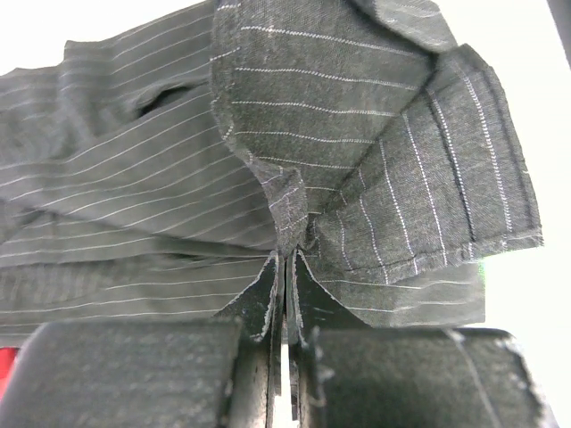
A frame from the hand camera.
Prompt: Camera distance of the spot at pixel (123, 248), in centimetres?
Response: 24.7

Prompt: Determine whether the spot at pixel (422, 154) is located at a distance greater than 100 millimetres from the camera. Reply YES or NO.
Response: YES

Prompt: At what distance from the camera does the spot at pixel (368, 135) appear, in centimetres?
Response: 18.6

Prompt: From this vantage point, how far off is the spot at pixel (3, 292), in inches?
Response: 10.9

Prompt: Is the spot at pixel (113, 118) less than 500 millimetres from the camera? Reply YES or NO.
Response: YES

